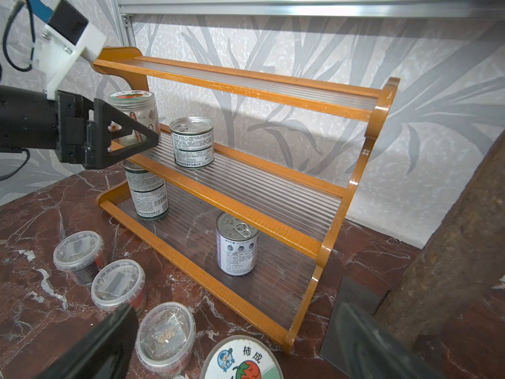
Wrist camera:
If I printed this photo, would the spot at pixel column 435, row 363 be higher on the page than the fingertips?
No
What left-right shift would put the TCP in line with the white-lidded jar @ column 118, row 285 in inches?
Left: 6.9 inches
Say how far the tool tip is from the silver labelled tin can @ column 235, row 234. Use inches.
~9.7 inches
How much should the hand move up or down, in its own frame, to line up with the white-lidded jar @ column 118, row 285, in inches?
Down: 6.5 inches
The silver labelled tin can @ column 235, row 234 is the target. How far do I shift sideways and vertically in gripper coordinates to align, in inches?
Left: 0.1 inches, down: 4.9 inches
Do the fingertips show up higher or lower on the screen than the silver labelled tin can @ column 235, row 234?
Lower
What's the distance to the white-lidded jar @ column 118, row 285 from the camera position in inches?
~12.2 inches
